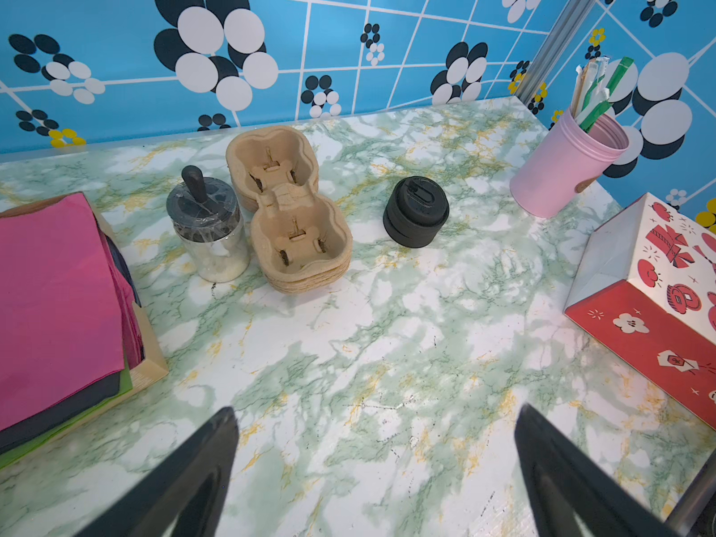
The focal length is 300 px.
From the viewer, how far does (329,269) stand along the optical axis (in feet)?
1.090

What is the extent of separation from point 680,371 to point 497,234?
0.946ft

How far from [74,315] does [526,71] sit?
3.165 feet

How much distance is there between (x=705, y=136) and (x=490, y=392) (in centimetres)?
61.7

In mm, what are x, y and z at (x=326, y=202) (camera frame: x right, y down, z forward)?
(-37, -78, 371)

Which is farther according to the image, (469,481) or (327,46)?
(327,46)

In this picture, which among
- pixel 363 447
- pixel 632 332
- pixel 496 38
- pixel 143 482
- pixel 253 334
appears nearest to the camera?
pixel 143 482

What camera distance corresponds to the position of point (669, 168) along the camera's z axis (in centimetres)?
56.2

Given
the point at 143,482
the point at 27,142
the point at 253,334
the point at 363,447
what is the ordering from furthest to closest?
the point at 27,142 > the point at 253,334 > the point at 363,447 > the point at 143,482

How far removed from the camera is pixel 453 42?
576 mm

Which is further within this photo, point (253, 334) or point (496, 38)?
point (496, 38)

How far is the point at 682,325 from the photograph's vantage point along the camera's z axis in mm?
344

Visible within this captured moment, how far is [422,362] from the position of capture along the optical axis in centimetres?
38.4

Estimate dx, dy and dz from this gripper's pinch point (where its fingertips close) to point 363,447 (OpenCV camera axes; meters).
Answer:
(0.003, 0.132, 0.236)

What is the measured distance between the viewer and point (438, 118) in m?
0.627

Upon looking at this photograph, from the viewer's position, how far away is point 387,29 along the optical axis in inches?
19.95

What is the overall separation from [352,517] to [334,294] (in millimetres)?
218

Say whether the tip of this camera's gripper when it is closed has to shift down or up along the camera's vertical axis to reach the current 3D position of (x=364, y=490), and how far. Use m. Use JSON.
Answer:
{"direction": "down", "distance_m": 0.162}

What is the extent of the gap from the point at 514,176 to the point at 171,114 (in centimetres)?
60.9

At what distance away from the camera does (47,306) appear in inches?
11.62

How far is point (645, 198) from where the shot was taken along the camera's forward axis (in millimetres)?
435

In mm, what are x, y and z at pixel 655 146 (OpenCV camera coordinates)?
(616, -236, 571)

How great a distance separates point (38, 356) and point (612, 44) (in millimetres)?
1008

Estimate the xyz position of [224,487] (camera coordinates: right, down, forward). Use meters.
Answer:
(-0.039, 0.060, 0.096)

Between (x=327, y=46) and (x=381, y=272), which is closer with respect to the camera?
(x=381, y=272)

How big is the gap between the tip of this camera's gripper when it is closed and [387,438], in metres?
0.276

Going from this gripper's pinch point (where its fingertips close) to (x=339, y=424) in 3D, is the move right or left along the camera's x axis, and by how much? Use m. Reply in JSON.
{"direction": "left", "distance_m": 0.023}
